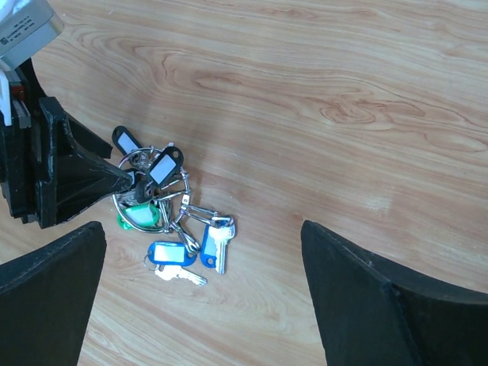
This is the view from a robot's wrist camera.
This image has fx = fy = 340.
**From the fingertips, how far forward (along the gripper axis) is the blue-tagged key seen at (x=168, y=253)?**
0.081 m or so.

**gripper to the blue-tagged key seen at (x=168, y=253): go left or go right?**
For the blue-tagged key seen at (x=168, y=253), it's left.

